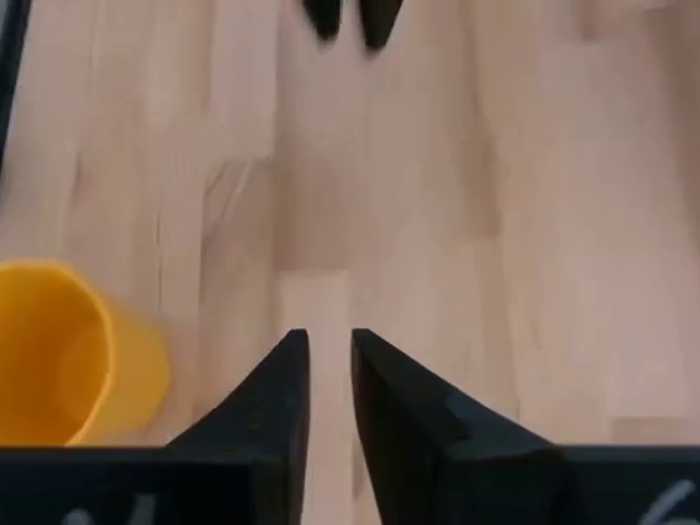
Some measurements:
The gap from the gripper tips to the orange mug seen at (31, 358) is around 21.0 centimetres.
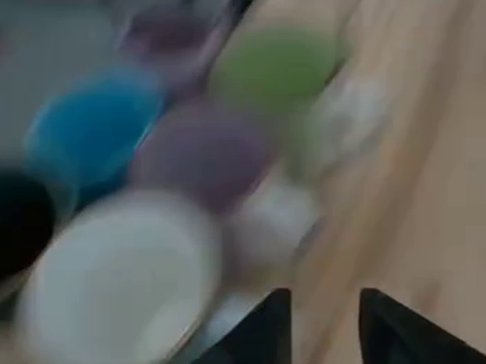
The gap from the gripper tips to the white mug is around 12.5 centimetres.
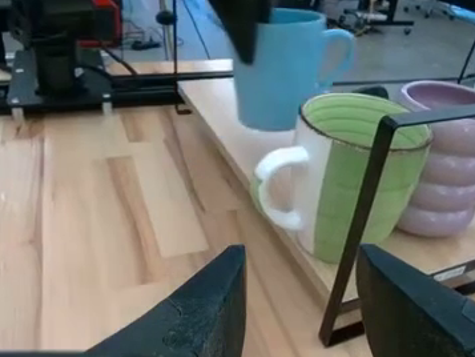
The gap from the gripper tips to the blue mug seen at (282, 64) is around 28.5 centimetres.
